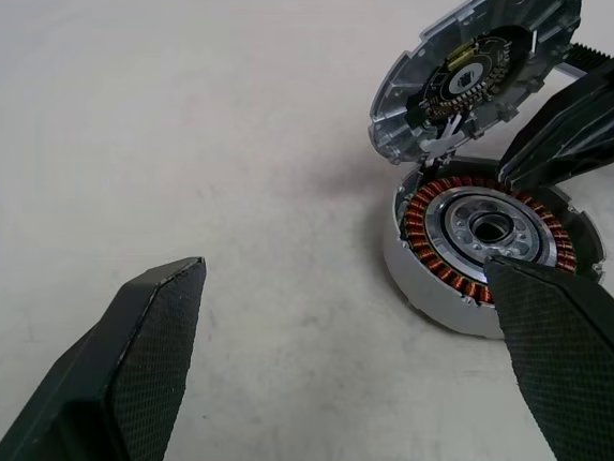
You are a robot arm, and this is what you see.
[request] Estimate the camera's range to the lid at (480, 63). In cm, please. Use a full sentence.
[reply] Measured from the camera, the lid at (480, 63) is 14.0cm away.
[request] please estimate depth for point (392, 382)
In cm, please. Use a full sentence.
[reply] The camera is separated from point (392, 382) by 15.2cm.
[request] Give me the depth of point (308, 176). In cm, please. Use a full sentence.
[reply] From where the picture was taken, point (308, 176) is about 21.9cm away.
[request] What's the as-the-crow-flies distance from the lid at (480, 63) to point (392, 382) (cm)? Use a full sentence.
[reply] Going straight from the lid at (480, 63) to point (392, 382) covers 11.4cm.
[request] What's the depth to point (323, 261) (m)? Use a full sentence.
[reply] Along the camera's viewing axis, point (323, 261) is 0.185m out.
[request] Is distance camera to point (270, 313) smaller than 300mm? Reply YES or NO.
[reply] YES
